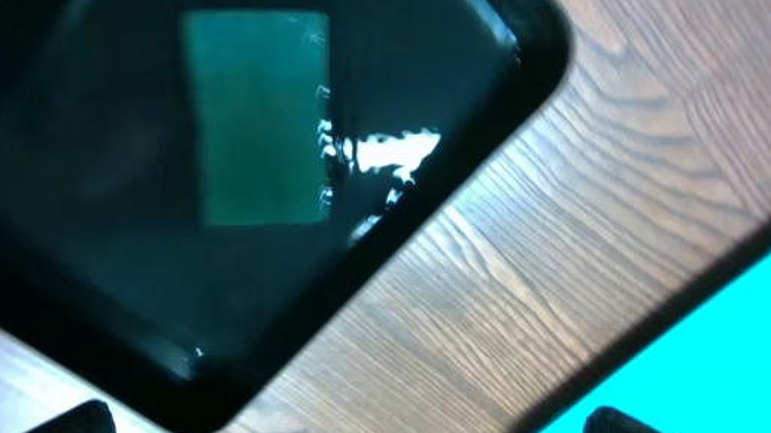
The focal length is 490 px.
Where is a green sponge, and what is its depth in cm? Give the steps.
Position in the image: (255, 114)
Opposite edges: (195, 119), (325, 117)
Span in pixels = √((325 − 195)² + (119 − 117)²) = 130 px
Actual span ≈ 5.5 cm
Distance from the camera = focal length × actual span ÷ span in pixels = 490 × 5.5 ÷ 130 = 20.7 cm
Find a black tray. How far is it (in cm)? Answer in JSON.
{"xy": [35, 256], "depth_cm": 24.9}
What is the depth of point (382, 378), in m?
0.301
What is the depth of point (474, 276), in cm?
28.4
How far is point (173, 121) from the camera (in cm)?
23.5
